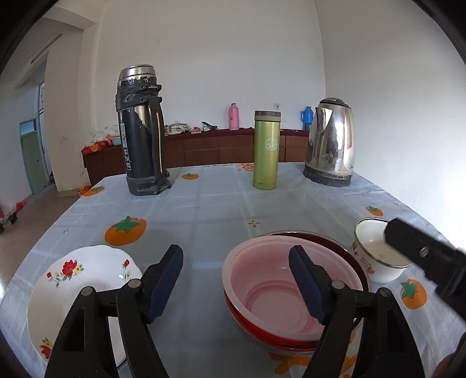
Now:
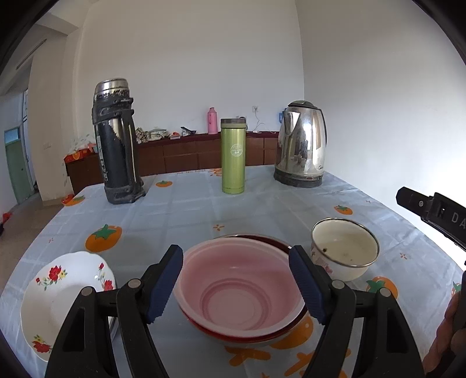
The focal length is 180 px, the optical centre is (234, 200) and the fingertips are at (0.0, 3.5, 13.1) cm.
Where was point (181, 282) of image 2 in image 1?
[230, 280]
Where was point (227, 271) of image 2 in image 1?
[276, 271]
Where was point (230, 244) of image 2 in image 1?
[278, 243]
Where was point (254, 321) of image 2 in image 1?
[303, 325]
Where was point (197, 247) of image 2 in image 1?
[245, 244]
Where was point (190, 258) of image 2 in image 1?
[239, 255]
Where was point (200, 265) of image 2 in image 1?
[249, 263]
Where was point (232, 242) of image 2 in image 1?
[280, 241]
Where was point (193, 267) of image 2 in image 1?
[242, 265]
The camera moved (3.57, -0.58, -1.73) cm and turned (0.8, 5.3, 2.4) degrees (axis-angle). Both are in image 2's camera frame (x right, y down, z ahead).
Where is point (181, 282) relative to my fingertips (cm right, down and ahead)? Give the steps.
In image 1: (230, 280)
Lens distortion: too large to triangulate
Depth by eye: about 14.0 cm
Right of the camera: about -4.7 cm
Down from the camera: about 7.2 cm
From the fingertips = (right, down, depth) - fingertips = (-4.7, 7.2, 14.0) - (0.0, 3.5, 13.1) = (-4.7, 3.7, 0.9) cm
Between the fingers? no
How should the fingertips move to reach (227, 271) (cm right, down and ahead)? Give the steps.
In image 1: (276, 271)
Lens distortion: too large to triangulate
Depth by eye: about 18.1 cm
Right of the camera: about -0.8 cm
Down from the camera: about 7.6 cm
From the fingertips = (right, down, depth) - fingertips = (-0.8, 7.6, 18.1) - (0.0, 3.5, 13.1) = (-0.8, 4.1, 5.0) cm
Between the fingers? no
